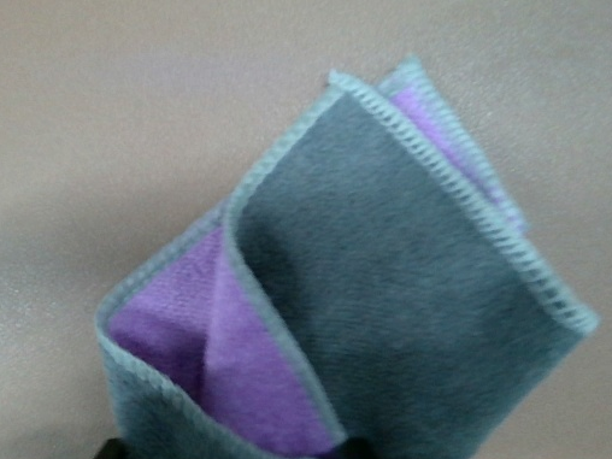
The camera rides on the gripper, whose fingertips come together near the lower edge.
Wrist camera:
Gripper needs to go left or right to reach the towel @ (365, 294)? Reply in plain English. My answer: right.
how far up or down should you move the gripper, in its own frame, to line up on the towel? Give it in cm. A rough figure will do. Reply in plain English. Move 6 centimetres up.
